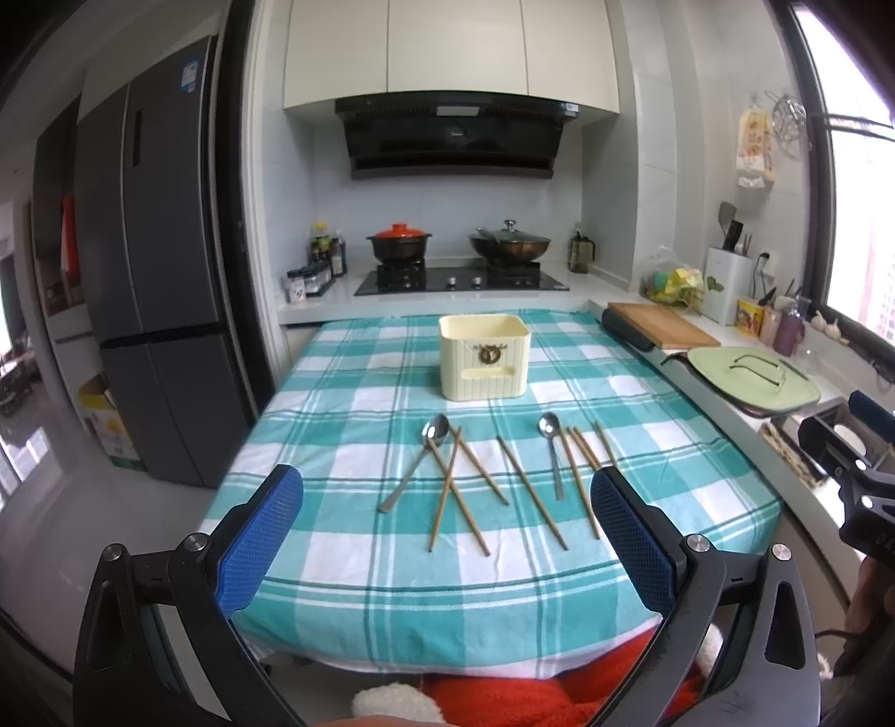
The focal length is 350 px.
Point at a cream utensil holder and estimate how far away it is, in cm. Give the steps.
Position in the image: (483, 349)
Opposite edges: (440, 358), (528, 355)
Apparent size = sqrt((528 - 440)^2 + (358 - 355)^2) = 88 px
True size: about 15.5 cm
Distance = focal length * true size / apparent size = 350 * 15.5 / 88 = 61.6 cm
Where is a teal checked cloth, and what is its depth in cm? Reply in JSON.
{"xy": [352, 591], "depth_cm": 29.4}
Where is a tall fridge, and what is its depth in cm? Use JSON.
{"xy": [154, 288], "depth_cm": 86.1}
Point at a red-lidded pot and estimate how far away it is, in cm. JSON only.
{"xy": [402, 243], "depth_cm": 116.2}
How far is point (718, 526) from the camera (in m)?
0.316
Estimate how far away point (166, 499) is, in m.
1.189
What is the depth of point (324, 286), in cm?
120.0
